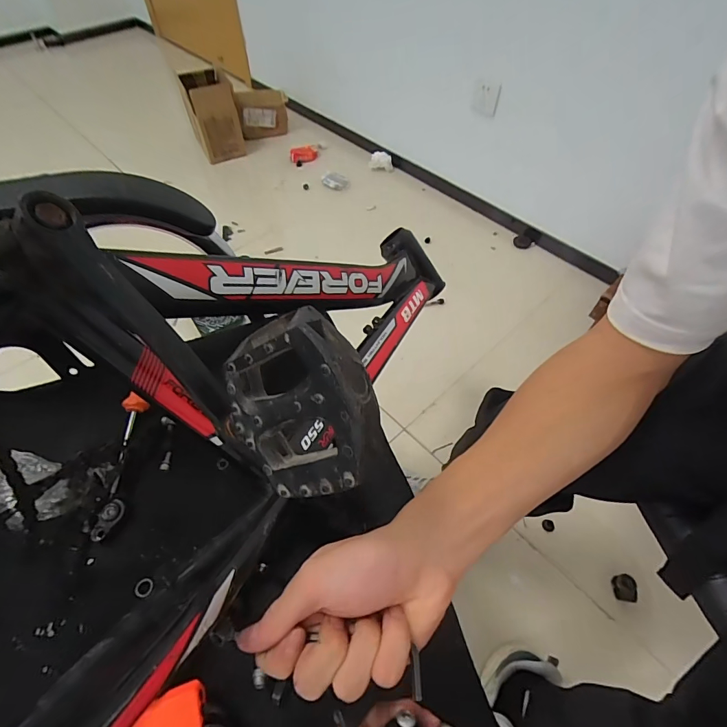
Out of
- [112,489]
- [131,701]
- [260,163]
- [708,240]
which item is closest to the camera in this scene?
[131,701]

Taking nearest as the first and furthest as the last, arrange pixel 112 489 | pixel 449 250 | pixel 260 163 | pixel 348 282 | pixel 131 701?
pixel 131 701, pixel 112 489, pixel 348 282, pixel 449 250, pixel 260 163

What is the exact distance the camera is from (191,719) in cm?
27.1

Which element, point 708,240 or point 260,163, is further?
point 260,163

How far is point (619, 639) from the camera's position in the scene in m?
0.691

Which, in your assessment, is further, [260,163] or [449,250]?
[260,163]

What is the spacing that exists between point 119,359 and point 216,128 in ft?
4.729

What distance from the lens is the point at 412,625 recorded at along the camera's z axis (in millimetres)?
234

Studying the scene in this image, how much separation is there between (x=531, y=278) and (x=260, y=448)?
1168 mm

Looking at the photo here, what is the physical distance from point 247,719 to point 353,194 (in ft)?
4.569

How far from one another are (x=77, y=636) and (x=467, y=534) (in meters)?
0.320

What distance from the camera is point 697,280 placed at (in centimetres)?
25.4

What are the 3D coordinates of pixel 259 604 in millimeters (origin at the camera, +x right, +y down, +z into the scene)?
(-86, 198, 329)

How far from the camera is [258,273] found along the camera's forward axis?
389 mm

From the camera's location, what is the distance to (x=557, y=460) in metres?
0.283

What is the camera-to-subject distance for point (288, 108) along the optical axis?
63.83 inches

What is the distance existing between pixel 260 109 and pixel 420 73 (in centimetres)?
69.4

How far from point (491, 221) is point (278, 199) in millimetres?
733

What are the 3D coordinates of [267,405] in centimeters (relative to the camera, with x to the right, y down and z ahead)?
(-5.2, 2.3, 21.6)

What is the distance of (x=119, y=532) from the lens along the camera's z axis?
0.362m

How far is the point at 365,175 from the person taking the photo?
4.808 ft

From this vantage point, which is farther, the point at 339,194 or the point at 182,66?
the point at 182,66

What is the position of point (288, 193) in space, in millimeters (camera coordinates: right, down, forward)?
(-263, -600, 1407)
